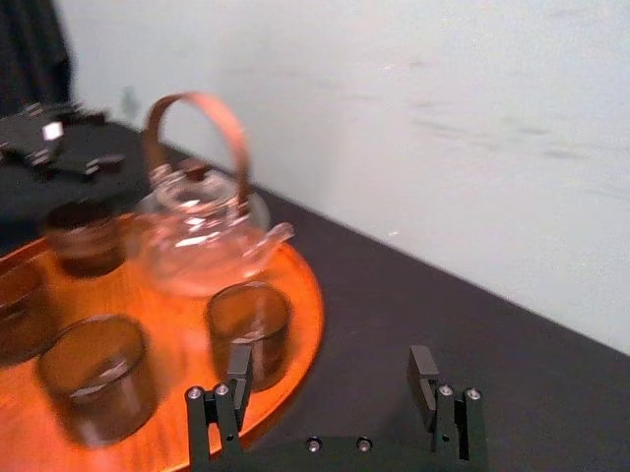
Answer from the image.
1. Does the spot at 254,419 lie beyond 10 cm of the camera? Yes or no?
Yes
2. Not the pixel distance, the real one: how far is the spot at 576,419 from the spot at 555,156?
Approximately 23.0 cm
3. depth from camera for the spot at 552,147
Approximately 36.2 cm
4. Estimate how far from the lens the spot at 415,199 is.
Approximately 47.3 cm
